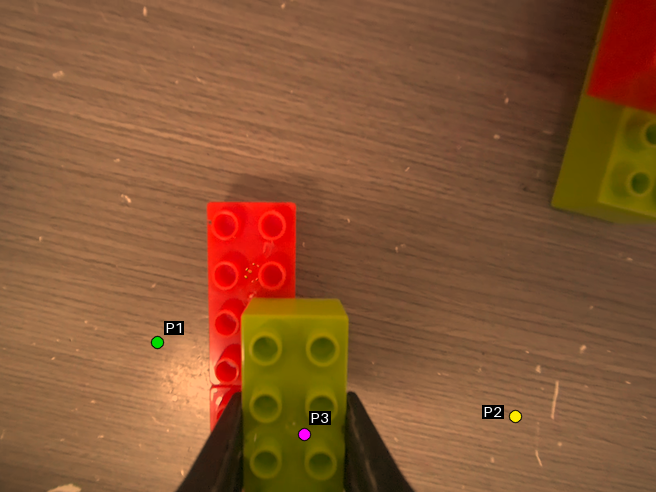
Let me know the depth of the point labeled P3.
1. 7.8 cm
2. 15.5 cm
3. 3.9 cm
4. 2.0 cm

1

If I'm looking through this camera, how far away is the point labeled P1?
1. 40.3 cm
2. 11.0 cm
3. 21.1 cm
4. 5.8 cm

2

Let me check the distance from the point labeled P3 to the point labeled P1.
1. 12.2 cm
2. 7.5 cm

2

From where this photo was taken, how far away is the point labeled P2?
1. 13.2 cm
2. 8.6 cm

1

